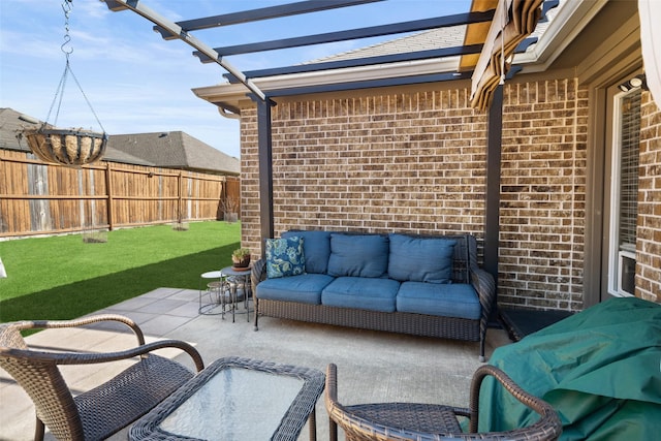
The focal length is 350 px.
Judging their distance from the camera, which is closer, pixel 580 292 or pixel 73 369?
pixel 73 369

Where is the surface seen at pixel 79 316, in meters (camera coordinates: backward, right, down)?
(-4.06, -2.96, 1.13)

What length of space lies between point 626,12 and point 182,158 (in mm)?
22032

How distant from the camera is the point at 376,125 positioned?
4715 millimetres

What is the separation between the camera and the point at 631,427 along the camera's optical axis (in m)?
1.15

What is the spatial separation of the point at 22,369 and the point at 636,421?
2.33 meters

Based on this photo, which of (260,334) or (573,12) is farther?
(260,334)

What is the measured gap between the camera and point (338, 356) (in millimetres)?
3273

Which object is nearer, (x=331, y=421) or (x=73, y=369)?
(x=331, y=421)

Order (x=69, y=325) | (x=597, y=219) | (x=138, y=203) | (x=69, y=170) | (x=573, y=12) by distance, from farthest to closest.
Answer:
(x=138, y=203) → (x=69, y=170) → (x=597, y=219) → (x=573, y=12) → (x=69, y=325)

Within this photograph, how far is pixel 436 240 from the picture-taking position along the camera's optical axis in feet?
13.0

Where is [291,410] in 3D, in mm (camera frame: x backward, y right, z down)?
(-1651, -185, 909)

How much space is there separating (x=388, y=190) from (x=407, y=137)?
0.74 m

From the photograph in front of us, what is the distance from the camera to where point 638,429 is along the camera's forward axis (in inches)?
44.6

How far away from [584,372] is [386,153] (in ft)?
12.0

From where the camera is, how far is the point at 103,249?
27.3ft

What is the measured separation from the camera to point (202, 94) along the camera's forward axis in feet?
16.4

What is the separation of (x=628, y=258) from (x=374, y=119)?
3.19m

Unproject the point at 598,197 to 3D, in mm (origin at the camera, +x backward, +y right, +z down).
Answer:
(-3756, 2914, -247)

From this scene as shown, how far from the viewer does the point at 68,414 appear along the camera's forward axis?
151 cm

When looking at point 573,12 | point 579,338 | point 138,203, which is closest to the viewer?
point 579,338

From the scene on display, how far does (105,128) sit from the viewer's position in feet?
13.3

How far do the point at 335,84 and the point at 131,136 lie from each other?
963 inches
